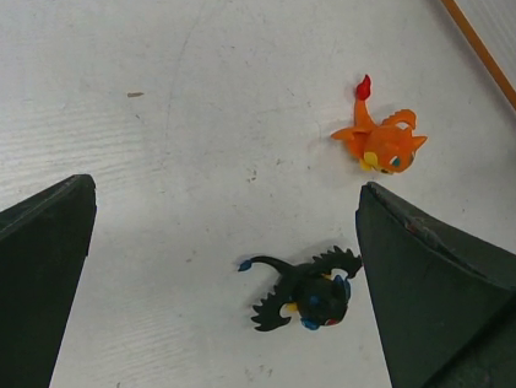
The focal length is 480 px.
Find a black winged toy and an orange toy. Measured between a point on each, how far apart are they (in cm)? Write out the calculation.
Black winged toy: pixel (307, 289), depth ≈ 34.8 cm
Orange toy: pixel (385, 147), depth ≈ 37.0 cm
Offset across the image ≈ 11.9 cm
Depth offset = 37.0 - 34.8 = 2.2 cm
Total distance = sqrt(offset across the image^2 + depth offset^2) = sqrt(11.9^2 + 2.2^2) = 12.1 cm
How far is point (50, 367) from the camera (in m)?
0.118
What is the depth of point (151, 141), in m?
0.368
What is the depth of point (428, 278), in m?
0.091
